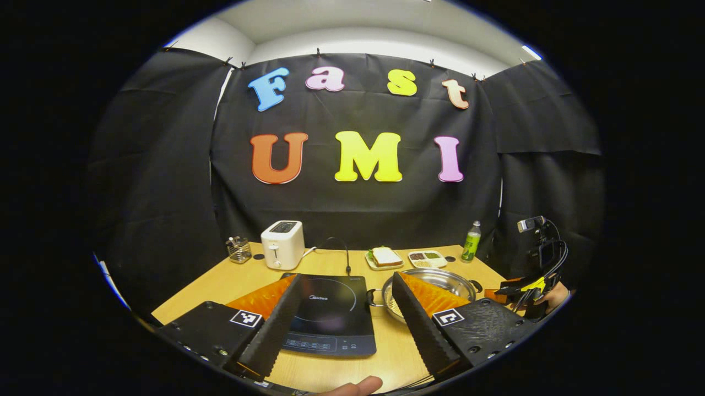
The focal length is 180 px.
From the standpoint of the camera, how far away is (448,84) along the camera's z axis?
85.8 cm

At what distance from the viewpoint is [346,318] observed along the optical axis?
0.32m

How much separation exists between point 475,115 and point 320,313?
1493 mm

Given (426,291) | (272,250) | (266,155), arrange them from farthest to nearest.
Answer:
(266,155)
(272,250)
(426,291)

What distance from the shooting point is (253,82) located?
751 millimetres

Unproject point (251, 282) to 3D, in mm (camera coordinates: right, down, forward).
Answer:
(-337, 323, 467)

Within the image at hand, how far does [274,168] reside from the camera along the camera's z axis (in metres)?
0.88

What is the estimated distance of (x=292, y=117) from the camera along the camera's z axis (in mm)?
845

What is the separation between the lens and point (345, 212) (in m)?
0.93

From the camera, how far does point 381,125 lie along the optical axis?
903 mm

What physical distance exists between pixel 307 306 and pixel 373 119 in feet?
3.33

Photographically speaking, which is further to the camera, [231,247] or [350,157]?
[350,157]

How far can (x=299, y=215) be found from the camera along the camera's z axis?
0.92 meters

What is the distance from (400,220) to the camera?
0.94m

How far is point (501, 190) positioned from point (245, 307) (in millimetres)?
1409

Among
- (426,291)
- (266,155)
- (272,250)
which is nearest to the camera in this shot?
(426,291)

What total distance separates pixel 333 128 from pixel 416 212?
699 millimetres

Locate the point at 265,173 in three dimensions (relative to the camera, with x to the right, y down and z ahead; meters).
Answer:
(-0.464, -0.164, 0.878)

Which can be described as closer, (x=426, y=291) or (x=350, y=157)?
(x=426, y=291)

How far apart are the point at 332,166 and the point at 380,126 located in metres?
0.38

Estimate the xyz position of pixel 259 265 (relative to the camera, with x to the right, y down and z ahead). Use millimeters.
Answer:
(-366, 302, 592)

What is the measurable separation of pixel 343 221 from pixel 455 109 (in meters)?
1.11

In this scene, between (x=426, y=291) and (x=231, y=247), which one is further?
(x=231, y=247)
